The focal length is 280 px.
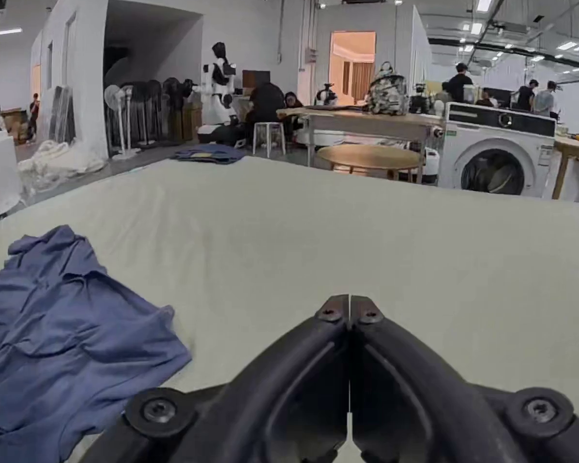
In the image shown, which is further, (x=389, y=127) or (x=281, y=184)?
(x=389, y=127)

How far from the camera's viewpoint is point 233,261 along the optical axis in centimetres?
49.0

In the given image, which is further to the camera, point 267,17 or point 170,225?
point 267,17

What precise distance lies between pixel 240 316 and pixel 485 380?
32.4cm

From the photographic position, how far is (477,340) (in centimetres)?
29.4

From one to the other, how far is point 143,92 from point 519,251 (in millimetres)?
5149

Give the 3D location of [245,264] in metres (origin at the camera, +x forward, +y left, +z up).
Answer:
(0.484, 0.078, -0.059)

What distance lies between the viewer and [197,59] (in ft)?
13.97

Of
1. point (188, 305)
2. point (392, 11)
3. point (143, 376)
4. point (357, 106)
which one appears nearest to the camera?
point (143, 376)

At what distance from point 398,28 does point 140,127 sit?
18.722 ft

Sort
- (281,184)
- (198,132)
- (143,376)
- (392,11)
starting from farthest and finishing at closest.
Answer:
(392,11) > (198,132) > (281,184) > (143,376)

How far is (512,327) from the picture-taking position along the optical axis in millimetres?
293

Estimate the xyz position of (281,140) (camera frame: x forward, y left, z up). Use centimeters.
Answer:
(352.6, 13.0, 119.0)

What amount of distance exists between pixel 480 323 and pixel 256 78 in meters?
5.80

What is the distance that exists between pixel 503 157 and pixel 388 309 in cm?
124.4

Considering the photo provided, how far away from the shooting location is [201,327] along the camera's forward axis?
35.9 centimetres

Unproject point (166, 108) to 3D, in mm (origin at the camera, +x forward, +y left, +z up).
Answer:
(4387, 2318, 2068)

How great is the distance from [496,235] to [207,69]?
3883 millimetres

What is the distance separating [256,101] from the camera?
3.33 metres

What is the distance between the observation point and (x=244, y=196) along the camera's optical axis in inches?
29.31

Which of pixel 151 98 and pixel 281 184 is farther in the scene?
pixel 151 98

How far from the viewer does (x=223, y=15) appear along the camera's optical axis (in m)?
4.17

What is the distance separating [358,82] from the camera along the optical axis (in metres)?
5.85
